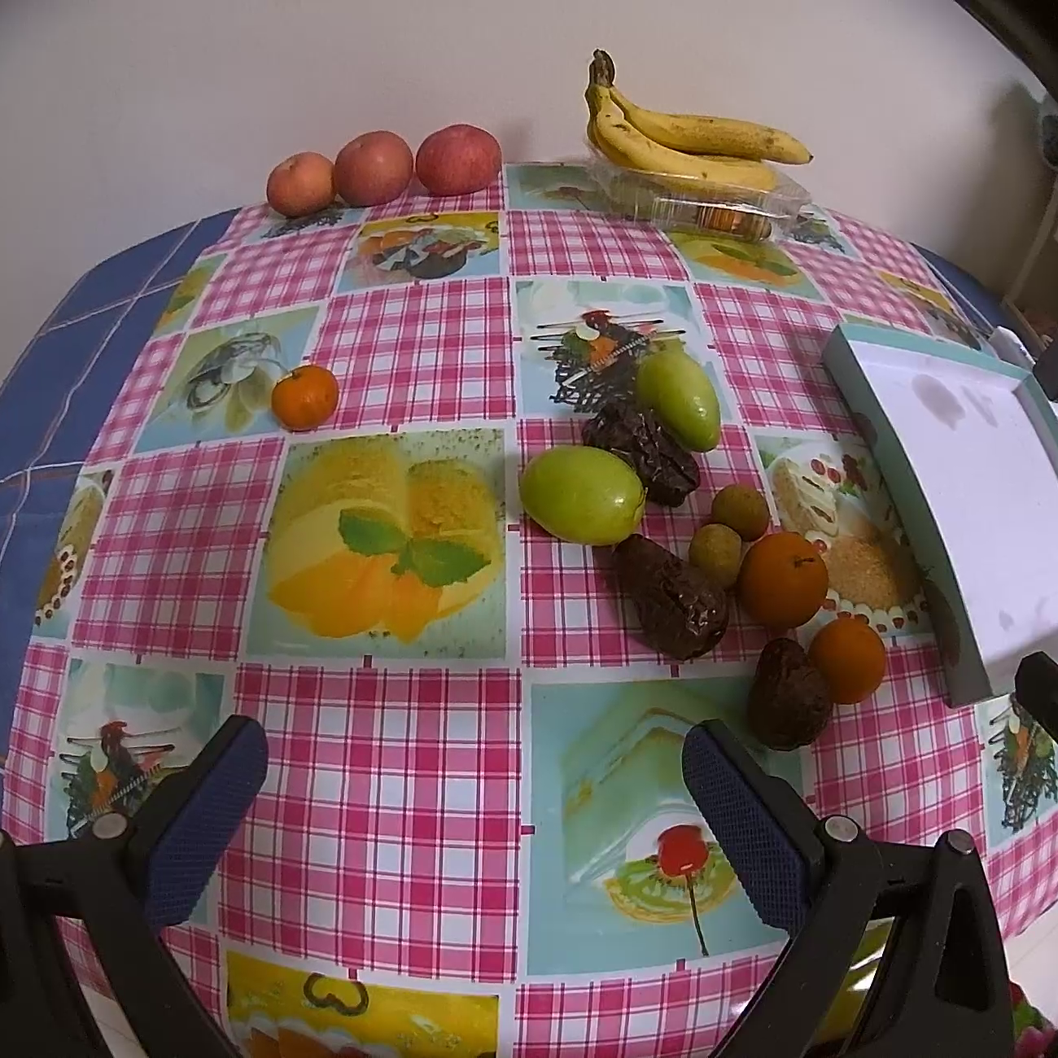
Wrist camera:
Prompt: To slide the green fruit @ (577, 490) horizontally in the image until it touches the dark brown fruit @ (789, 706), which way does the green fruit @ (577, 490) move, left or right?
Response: Right

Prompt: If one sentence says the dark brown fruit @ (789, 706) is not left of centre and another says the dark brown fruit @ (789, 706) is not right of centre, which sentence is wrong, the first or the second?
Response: The second

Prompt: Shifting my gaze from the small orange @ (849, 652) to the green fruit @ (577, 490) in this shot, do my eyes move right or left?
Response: Left

